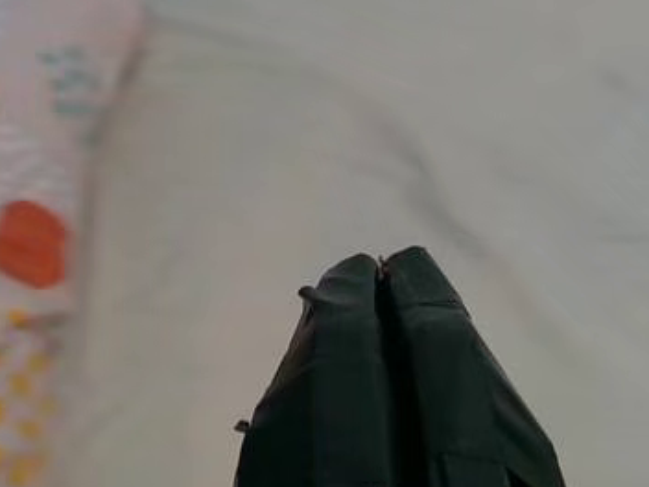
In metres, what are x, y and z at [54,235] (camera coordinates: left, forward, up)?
(0.152, 0.422, 0.005)

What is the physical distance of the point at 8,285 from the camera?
1.230 ft

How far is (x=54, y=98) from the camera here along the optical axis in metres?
0.479

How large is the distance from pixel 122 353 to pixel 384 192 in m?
0.229

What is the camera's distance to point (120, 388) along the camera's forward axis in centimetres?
43.8

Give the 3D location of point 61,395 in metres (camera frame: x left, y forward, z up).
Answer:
(0.150, 0.432, -0.087)

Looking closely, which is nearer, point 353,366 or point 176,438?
point 353,366

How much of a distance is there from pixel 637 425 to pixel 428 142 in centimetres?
27.6

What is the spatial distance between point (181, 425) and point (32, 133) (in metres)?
0.192

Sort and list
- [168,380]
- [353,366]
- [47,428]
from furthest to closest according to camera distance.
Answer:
[168,380]
[47,428]
[353,366]

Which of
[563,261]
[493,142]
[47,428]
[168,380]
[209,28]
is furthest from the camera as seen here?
[209,28]

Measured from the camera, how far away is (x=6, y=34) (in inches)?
19.04

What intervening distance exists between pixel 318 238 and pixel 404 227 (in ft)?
0.209

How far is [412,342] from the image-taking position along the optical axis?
78 mm

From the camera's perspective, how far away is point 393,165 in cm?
59.5

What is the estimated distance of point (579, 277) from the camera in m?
0.516

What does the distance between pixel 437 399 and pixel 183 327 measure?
41.3 cm

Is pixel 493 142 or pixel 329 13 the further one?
pixel 329 13

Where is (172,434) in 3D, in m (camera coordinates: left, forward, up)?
(0.083, 0.419, -0.104)

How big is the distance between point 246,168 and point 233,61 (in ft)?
0.585

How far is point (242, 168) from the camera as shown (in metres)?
0.585

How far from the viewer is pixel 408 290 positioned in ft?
0.302

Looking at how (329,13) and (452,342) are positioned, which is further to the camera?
(329,13)
